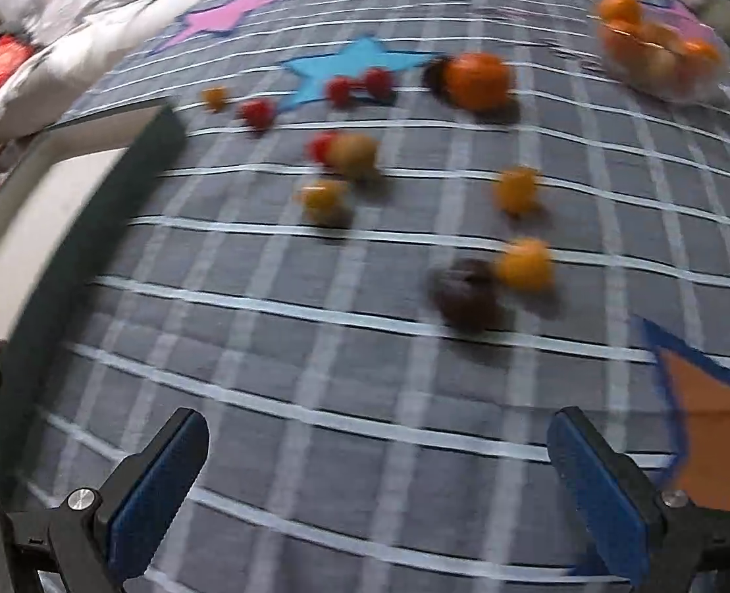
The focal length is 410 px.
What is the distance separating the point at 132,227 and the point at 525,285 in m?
0.221

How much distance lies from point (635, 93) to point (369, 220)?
0.220 m

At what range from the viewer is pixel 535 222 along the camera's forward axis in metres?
0.171

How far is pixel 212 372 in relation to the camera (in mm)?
162

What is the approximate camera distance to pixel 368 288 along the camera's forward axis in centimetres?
16.9

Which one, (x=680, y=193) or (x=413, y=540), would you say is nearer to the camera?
(x=413, y=540)

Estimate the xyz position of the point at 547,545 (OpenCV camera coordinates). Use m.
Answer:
(0.060, 0.083, 0.106)

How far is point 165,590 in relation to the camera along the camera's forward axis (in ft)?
0.378

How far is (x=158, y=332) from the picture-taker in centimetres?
17.7

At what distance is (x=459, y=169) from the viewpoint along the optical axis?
19.5cm

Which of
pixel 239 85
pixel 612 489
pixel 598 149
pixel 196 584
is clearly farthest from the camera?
pixel 239 85

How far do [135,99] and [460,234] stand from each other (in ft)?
1.218

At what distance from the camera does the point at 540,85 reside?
0.226 m

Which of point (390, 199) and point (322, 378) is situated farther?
point (390, 199)

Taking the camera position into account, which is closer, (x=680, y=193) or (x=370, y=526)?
(x=370, y=526)

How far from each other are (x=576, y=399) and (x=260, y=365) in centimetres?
12.3

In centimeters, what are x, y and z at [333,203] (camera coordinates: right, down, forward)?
(-1.4, -4.2, 18.1)

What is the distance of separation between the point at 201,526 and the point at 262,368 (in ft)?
0.230

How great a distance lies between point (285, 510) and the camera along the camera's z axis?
12.9 centimetres

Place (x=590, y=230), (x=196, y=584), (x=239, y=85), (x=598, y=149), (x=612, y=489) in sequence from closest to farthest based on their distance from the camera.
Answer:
(x=612, y=489) → (x=196, y=584) → (x=590, y=230) → (x=598, y=149) → (x=239, y=85)

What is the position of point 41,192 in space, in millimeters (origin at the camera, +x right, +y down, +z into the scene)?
(-307, -98, 283)

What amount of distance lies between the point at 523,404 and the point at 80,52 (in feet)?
5.833

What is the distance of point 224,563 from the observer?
0.121 meters
